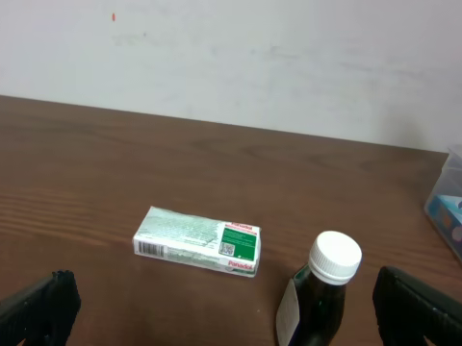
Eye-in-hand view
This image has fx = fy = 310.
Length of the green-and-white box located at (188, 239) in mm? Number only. 121
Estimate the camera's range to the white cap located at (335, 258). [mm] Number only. 193
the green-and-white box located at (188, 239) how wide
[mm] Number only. 49
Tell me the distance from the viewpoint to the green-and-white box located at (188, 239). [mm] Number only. 304
